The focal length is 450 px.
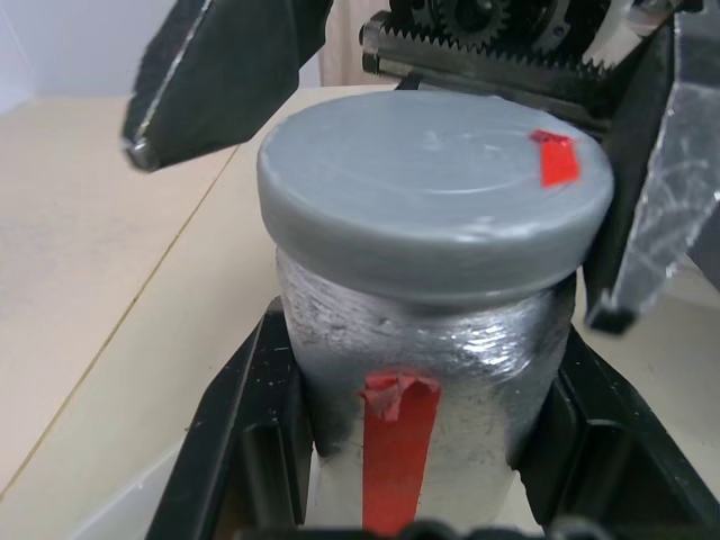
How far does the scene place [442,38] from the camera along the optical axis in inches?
3.87

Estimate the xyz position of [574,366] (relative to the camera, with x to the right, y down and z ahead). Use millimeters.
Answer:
(33, 14, 67)

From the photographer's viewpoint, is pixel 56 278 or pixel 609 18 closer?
pixel 609 18

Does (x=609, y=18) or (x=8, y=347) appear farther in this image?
(x=8, y=347)

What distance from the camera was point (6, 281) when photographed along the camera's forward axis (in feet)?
1.121

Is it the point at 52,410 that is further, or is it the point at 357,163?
the point at 52,410

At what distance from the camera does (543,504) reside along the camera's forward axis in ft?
0.225

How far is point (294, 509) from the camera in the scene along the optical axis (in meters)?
0.068

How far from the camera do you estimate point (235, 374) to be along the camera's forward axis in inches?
2.64

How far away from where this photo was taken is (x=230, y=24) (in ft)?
0.214

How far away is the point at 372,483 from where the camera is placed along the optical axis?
7.0 cm

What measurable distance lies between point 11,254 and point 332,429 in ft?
1.370

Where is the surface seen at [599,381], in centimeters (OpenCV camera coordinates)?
(3.5, 1.6, 6.5)

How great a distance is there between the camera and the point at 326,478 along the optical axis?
8.1 centimetres

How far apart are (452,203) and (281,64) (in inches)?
2.35

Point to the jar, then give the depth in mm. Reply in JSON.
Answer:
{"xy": [422, 422], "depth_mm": 59}

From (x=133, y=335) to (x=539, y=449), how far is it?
284 millimetres

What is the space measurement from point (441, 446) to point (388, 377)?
0.015 meters
